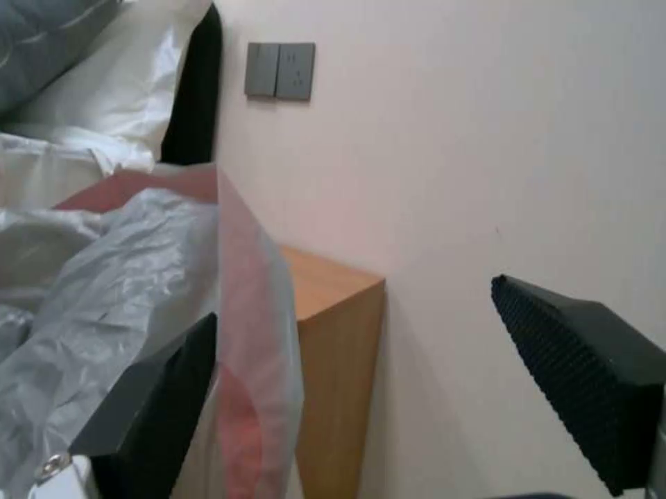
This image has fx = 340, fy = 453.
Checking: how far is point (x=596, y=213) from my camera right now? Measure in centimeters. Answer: 50.1 centimeters
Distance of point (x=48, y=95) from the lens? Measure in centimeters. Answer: 62.4 centimeters
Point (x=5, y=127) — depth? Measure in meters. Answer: 0.589 meters
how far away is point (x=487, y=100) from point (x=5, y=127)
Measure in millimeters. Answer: 839 millimeters
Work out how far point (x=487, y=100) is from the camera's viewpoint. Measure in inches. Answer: 22.1 inches
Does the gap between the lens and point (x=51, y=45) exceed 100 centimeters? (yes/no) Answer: No
